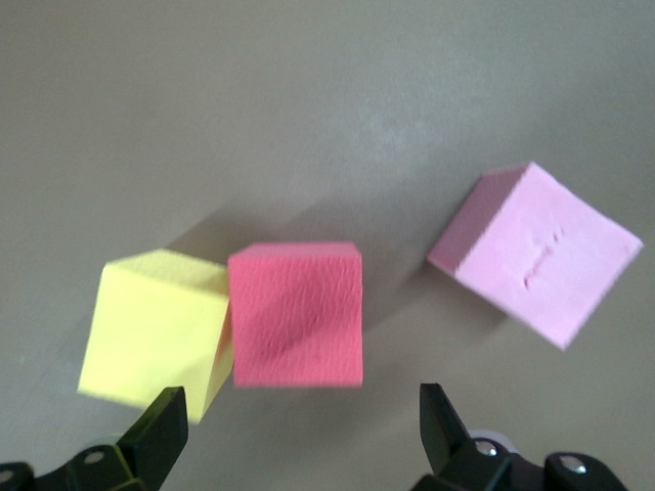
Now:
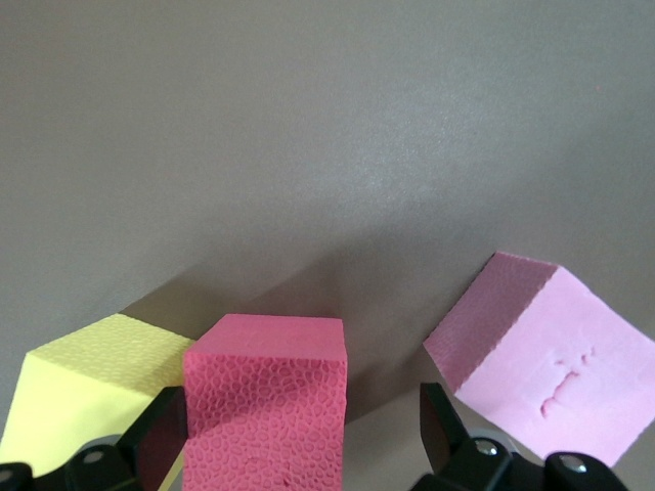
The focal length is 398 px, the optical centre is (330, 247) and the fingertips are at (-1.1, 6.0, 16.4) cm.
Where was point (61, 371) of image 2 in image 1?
[135, 277]
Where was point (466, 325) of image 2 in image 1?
[461, 230]
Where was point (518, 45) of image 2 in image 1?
out of view
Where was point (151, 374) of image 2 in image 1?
[204, 283]
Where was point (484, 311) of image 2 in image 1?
[474, 215]
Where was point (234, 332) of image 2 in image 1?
[269, 246]
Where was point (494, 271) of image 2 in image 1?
[482, 188]
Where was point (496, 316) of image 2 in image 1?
[484, 214]
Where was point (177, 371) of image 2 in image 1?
[221, 283]
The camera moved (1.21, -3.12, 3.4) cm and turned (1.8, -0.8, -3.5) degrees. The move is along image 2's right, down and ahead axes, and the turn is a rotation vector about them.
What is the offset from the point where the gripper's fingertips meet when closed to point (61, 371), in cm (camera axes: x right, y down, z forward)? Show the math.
Match in image 1: (135, 277)
Lens distortion: small
With the camera's turn undone = (135, 277) rotated by (-1.8, 0.8, 3.5) degrees = (140, 278)
Disparity in y = 278 - 371 = -93 px
Pixels from centre = 278 - 247 = 31 px
Depth = (focal length · move down - pixels from centre · move ahead) / disparity = (398 · (-3.12) - 31 · 3.4) / (-93) = (-1241.76 - 105.4) / (-93) = -1347.16 / (-93) = 14.5 cm
Right of the camera = (x - centre x) · depth / focal length = (61 - 330) · 14.5 / 398 = -9.8 cm
Down from the camera = (y - centre y) · depth / focal length = (371 - 247) · 14.5 / 398 = 4.5 cm
Offset = (right, down, depth) - fingertips = (-9.8, 4.5, 14.5) - (-1.1, 6.0, 16.4) = (-8.7, -1.5, -1.9) cm
Between the fingers? no
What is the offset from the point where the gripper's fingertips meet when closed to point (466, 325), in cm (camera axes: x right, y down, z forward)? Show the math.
Match in image 1: (461, 230)
Lens distortion: small
With the camera's turn undone = (461, 230) rotated by (-1.8, 0.8, 3.5) degrees = (468, 251)
Disparity in y = 251 - 325 = -74 px
Pixels from centre = 251 - 247 = 4 px
Depth = (focal length · move down - pixels from centre · move ahead) / disparity = (398 · (-3.12) - 4 · 3.4) / (-74) = (-1241.76 - 13.6) / (-74) = -1255.36 / (-74) = 17.0 cm
Right of the camera = (x - centre x) · depth / focal length = (466 - 330) · 17.0 / 398 = 5.8 cm
Down from the camera = (y - centre y) · depth / focal length = (325 - 247) · 17.0 / 398 = 3.3 cm
Offset = (right, down, depth) - fingertips = (5.8, 3.3, 17.0) - (-1.1, 6.0, 16.4) = (6.9, -2.7, 0.6) cm
Between the fingers? no
